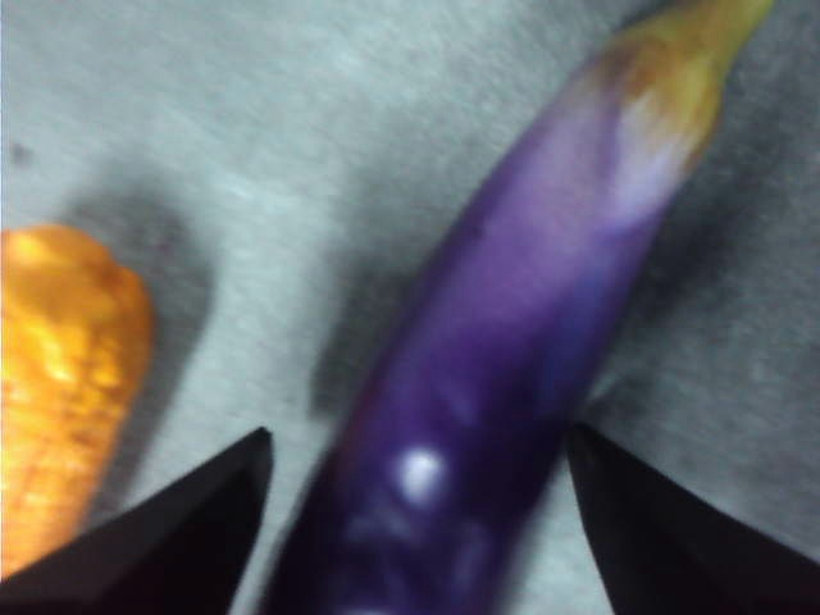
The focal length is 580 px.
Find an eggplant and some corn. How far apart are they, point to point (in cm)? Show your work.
Eggplant: at (513, 359), depth: about 9.0 cm
Corn: at (58, 385), depth: about 12.0 cm
Offset in the image plane: about 8.9 cm
Depth offset = 12.0 - 9.0 = 3.0 cm
Distance = sqrt(offset in the image plane^2 + depth offset^2) = sqrt(8.9^2 + 3.0^2) = 9.4 cm
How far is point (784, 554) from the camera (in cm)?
7.3
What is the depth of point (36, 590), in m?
0.066
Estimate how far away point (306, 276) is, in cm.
13.6
